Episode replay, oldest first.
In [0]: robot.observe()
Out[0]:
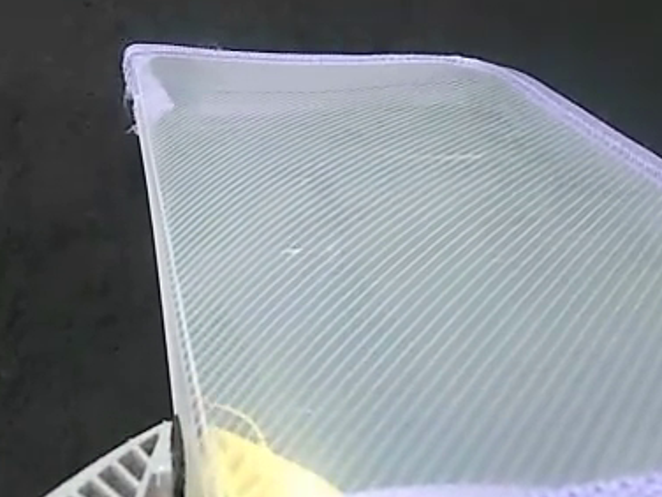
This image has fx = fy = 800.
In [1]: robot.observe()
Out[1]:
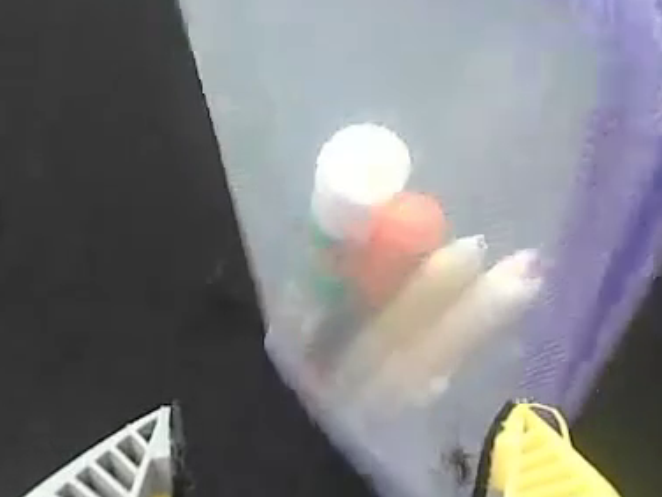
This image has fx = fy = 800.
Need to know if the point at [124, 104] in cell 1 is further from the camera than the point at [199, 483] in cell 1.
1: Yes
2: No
1
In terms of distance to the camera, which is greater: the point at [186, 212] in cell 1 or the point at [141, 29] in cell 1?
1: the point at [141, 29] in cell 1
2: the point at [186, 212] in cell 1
1
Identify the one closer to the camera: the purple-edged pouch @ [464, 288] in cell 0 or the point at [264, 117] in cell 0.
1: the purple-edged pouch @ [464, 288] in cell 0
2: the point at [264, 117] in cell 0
1
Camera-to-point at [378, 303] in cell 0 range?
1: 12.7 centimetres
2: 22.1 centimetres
2
